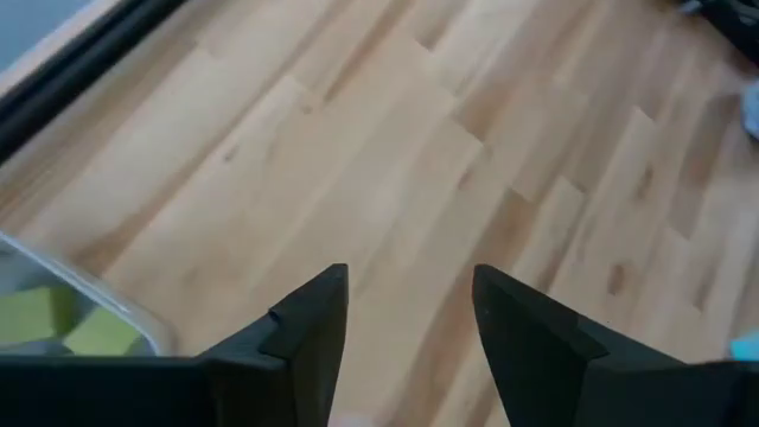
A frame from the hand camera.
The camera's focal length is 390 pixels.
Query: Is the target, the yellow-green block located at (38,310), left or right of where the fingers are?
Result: The side of the gripper that the yellow-green block located at (38,310) is on is the left.
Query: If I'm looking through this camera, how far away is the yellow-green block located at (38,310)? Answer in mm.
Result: The z-distance from the camera to the yellow-green block located at (38,310) is 219 millimetres.
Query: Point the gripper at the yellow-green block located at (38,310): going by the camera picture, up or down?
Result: To point straight at the yellow-green block located at (38,310), the robot's hand shifts in its camera picture down.
